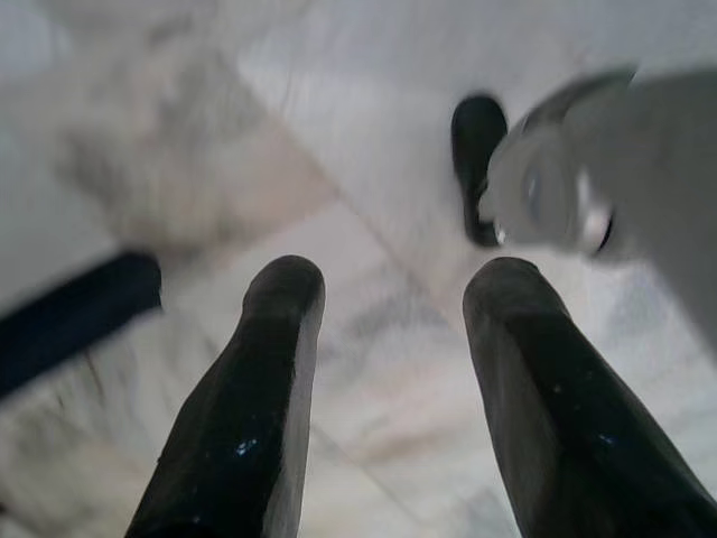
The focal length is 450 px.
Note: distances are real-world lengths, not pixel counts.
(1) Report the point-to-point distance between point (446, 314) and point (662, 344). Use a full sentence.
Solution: The distance of point (446, 314) from point (662, 344) is about 29.2 centimetres.
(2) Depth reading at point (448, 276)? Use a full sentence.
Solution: Measured from the camera, point (448, 276) is 59.4 centimetres away.
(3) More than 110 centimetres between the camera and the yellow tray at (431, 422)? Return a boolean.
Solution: The camera can't see the yellow tray from here.
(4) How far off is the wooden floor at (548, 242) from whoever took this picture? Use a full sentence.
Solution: I can't spot any wooden floor.
